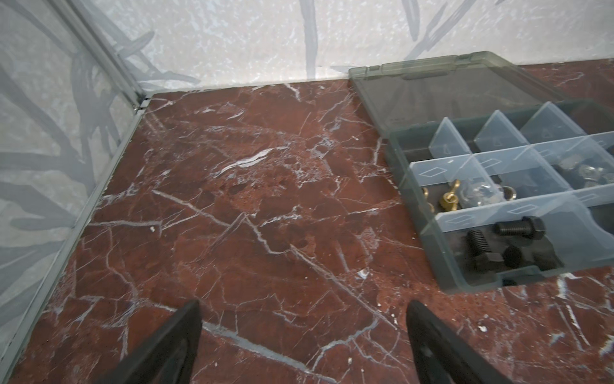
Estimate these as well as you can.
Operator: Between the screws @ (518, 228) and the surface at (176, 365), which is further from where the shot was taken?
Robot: The screws @ (518, 228).
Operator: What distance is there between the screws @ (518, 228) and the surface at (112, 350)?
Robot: Around 46.7 cm.
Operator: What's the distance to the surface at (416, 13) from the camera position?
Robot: Around 39.1 cm.
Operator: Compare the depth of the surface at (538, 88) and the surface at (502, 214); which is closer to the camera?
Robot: The surface at (502, 214).
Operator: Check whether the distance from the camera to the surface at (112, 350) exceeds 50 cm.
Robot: No.
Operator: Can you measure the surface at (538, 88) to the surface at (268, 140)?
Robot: Around 46.9 cm.
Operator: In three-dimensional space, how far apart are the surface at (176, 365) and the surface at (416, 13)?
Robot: Around 53.9 cm.
